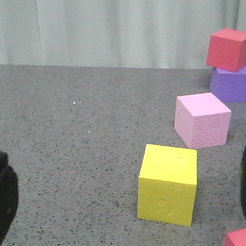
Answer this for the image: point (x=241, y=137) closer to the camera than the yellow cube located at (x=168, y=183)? No.
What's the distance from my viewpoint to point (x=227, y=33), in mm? 574 mm.
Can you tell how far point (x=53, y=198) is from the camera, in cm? 39.2 cm.
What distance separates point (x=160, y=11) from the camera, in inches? 26.6 in.
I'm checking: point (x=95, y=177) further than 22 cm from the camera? Yes.
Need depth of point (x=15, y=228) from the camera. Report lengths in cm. 35.4 cm.
